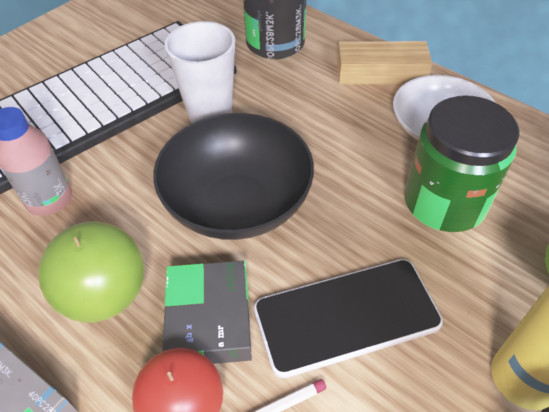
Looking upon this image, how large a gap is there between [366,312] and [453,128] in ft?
0.564

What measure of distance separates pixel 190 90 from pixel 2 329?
0.949ft

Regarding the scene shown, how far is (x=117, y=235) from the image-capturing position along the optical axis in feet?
1.445

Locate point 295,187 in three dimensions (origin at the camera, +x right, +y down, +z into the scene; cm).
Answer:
(2.1, -1.8, 53.4)

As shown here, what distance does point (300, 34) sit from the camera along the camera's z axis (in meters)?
0.675

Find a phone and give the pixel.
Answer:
[345,317]

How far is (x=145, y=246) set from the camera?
51.5cm

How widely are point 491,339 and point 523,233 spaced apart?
0.402 feet

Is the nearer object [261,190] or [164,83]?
[261,190]

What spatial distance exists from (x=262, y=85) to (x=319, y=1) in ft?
5.647

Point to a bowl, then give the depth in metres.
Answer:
(233, 175), 0.565 metres

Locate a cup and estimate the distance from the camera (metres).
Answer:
[203,77], 0.548 metres

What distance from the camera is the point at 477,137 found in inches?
17.63

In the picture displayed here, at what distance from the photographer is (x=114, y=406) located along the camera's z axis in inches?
16.62

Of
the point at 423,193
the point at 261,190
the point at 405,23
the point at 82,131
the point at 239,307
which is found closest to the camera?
the point at 239,307

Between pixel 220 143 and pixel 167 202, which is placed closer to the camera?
pixel 167 202

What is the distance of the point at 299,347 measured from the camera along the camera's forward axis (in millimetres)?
442

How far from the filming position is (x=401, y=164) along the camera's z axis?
1.893ft

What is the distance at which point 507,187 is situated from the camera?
1.822 feet

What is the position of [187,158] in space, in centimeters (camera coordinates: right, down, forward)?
(-9.0, -4.9, 55.4)

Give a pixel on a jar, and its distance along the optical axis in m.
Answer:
(460, 162), 0.447 m
